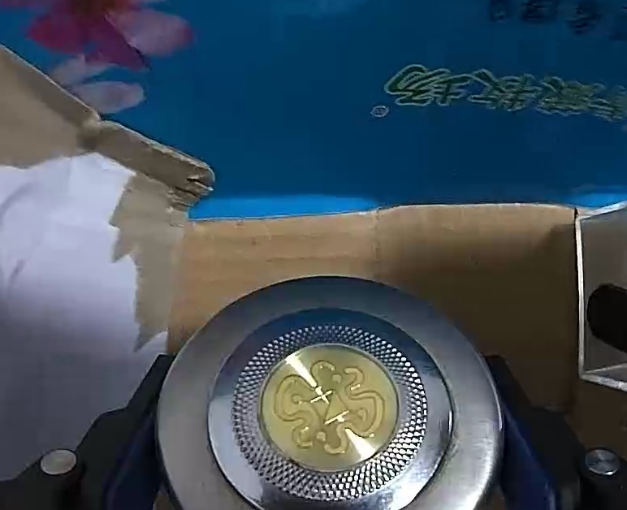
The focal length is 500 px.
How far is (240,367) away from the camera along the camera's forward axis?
0.092 metres

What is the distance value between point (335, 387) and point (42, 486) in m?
0.057

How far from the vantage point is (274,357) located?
0.093 metres

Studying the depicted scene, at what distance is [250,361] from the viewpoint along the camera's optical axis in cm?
9.2

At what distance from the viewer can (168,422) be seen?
0.090 metres

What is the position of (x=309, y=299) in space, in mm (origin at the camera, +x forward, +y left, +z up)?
(103, 1, -9)

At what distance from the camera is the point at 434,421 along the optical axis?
86 millimetres

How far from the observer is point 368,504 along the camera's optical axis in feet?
0.258

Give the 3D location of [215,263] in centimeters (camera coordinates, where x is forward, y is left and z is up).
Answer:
(18.5, 3.7, -0.3)

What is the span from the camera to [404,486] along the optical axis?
0.080 meters

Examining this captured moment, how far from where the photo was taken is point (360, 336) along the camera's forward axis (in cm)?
9.5

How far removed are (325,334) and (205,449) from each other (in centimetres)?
3.2

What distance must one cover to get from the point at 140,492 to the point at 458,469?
6.2cm

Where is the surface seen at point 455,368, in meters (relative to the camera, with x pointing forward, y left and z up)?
(0.095, -0.028, -0.023)

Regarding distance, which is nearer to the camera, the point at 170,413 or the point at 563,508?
the point at 563,508

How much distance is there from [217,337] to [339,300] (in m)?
0.026

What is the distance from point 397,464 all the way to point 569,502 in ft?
0.104

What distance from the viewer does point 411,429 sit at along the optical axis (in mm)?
85
